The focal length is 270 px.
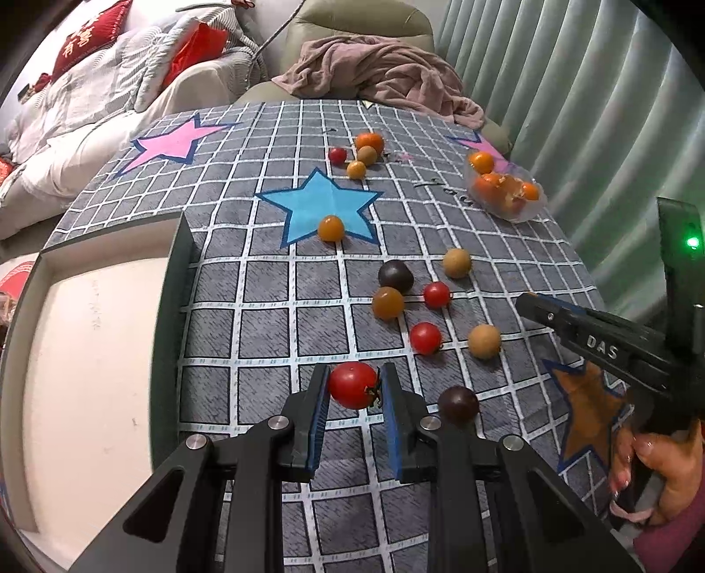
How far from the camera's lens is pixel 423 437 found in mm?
74

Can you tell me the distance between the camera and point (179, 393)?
0.457 feet

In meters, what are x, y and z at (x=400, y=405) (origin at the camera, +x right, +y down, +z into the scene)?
(0.015, 0.036, 0.088)

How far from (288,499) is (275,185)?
283mm

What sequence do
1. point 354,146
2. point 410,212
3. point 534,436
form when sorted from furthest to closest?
point 354,146, point 410,212, point 534,436

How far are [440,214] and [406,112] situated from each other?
0.367m

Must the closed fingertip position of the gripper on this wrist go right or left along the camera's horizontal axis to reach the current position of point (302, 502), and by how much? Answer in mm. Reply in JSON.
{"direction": "left", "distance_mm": 30}

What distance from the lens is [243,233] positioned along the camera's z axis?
22.2 centimetres

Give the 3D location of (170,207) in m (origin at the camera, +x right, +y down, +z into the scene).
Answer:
(-0.199, -0.101, 0.230)

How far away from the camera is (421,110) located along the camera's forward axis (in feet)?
2.286

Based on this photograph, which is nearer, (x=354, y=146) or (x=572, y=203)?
(x=354, y=146)

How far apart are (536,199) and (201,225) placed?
0.393 meters

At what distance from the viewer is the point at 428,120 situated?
47.9 cm

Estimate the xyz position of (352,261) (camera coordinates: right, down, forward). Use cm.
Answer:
(-0.3, -3.3, 22.1)

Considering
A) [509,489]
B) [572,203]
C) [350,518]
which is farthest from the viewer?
[572,203]

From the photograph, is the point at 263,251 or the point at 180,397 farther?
the point at 263,251

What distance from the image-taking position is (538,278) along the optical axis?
0.255 metres

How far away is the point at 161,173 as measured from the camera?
26.5 centimetres

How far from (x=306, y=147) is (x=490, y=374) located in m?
0.346

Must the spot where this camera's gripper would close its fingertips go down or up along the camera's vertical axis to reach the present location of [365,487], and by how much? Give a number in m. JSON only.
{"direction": "down", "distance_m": 0.072}

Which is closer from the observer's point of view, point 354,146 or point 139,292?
point 139,292

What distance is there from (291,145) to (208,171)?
0.121 m

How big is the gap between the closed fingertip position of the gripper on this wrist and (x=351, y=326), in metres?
0.060

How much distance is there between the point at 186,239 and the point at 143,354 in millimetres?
96

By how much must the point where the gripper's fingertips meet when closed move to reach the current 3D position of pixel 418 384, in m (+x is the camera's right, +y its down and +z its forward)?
(0.042, 0.021, 0.041)

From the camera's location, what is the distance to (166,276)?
146 mm

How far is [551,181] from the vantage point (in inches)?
25.42
